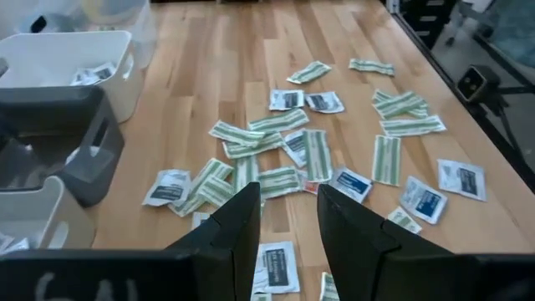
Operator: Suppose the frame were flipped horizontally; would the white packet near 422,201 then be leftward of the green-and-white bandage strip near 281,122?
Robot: yes
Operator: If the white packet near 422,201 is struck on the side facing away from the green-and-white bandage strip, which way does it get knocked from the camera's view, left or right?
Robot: left
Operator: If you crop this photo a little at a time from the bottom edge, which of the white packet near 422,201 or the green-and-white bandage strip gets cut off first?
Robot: the white packet
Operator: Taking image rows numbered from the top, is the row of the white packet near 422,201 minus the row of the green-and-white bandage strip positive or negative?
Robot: positive
